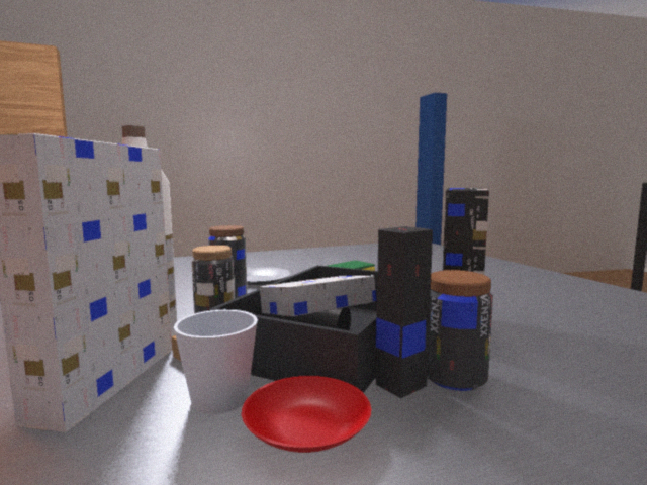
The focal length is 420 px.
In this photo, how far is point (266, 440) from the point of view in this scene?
0.343 meters

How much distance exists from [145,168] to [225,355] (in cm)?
25.6

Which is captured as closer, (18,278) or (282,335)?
(18,278)

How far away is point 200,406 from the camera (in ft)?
1.389

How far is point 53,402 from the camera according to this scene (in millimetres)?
390

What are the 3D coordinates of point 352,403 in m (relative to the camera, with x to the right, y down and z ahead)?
(0.029, 0.162, 0.417)

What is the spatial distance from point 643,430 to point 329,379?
30.3 cm

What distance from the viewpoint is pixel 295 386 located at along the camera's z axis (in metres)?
0.446

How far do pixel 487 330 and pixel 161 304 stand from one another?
0.407m

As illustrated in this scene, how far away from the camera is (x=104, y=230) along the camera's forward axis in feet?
1.440

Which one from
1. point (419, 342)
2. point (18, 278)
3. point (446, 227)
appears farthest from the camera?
point (446, 227)

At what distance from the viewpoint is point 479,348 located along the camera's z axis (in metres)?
0.457

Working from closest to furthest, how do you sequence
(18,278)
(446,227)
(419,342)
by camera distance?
(18,278)
(419,342)
(446,227)

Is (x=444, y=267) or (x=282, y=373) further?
(x=444, y=267)

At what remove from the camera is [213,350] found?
0.402 m

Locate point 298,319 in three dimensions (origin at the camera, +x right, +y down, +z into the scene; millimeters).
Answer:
(-34, 105, 564)

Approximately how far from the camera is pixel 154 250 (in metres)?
0.531

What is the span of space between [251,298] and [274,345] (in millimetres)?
122

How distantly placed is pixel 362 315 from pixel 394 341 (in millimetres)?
267

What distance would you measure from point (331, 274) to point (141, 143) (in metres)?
0.383

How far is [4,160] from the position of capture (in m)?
0.359

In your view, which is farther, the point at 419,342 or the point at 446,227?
the point at 446,227

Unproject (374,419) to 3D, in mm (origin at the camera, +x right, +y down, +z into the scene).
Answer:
(51, 176, 413)
